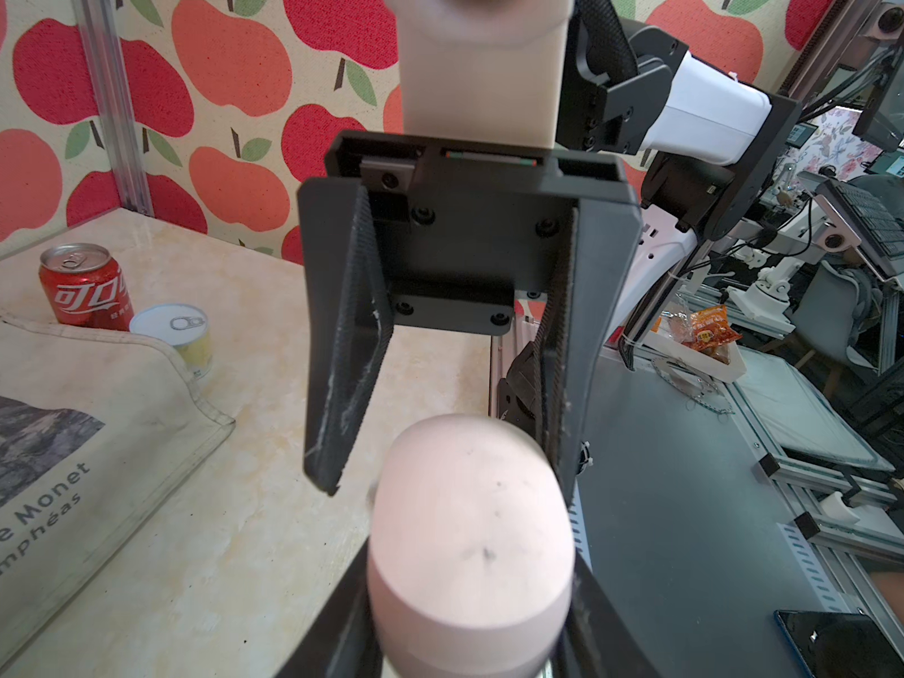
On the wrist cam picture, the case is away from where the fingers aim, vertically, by 2.6cm up.
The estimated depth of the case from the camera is 7.0cm.
